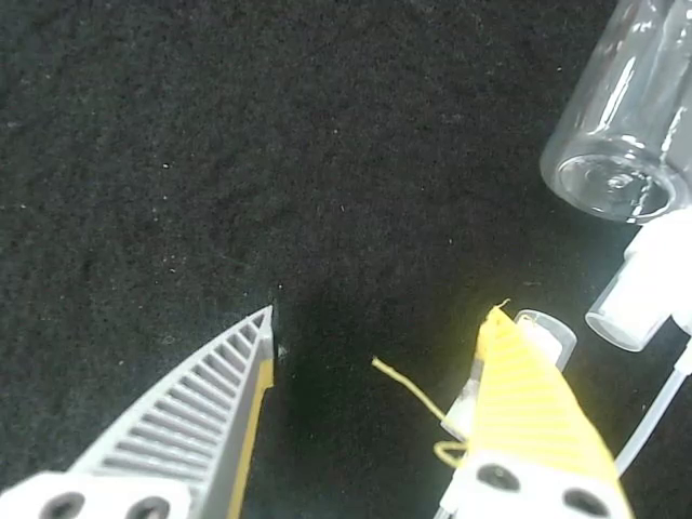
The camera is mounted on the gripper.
Prompt: distance camera the spot at pixel column 557, row 449
(Unit: cm) A rough figure will do. Number only.
Response: 8

Prompt: What is the direct line distance between the spot at pixel column 284, row 203 and the spot at pixel column 233, row 108? (Unit: cm) A rough figure will do. Number only.
Response: 3

Prompt: How far off is the spot at pixel column 536, row 138 from the spot at pixel column 382, row 103? (Unit: cm) A rough figure will do. Number only.
Response: 5

Prompt: Checking: how far is the spot at pixel column 17, row 237 from my camera right now? (Unit: cm) A rough figure will do. Number only.
Response: 14

Prompt: please estimate depth for the spot at pixel column 536, row 138
(Unit: cm) A rough figure will do. Number only.
Response: 16

